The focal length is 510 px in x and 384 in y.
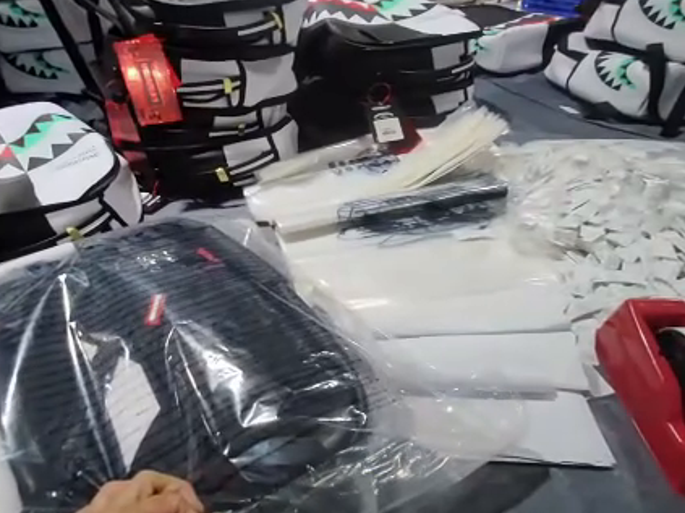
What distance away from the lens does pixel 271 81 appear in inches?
33.99

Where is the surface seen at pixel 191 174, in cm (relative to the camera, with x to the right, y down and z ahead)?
(-27.1, -19.7, 87.3)

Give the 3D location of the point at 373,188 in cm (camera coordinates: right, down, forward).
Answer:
(5.0, -15.6, 85.9)

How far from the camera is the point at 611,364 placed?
1.922ft

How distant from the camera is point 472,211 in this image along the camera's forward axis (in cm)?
81.5

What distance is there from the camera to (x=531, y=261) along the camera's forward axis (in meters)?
0.702

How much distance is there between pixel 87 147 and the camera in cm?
82.2

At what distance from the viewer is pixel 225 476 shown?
0.379 meters

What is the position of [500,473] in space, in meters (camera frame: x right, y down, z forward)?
(0.136, 0.250, 0.482)

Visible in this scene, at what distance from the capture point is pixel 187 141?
85.6 cm

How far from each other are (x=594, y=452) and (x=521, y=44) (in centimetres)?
136.8

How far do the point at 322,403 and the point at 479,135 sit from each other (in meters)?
0.688

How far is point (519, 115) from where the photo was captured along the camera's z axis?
1.217 m

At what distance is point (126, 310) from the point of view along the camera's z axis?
0.503 meters

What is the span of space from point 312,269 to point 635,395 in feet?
1.310

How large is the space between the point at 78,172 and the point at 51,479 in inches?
23.43
